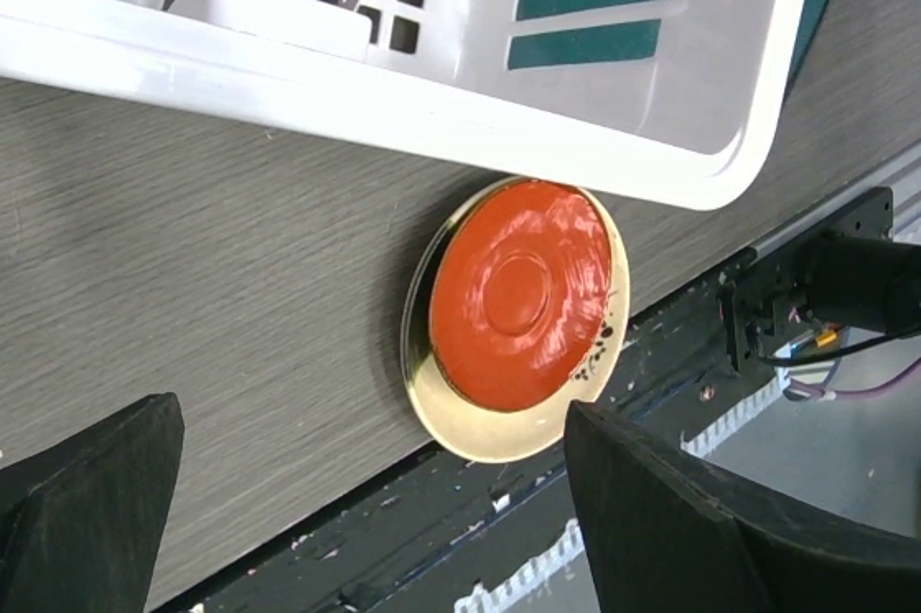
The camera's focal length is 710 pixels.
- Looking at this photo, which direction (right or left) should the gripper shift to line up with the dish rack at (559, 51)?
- right
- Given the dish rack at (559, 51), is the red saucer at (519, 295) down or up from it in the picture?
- down
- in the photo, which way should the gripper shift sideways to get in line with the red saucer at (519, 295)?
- right
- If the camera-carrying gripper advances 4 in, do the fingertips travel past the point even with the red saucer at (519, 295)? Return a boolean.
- false
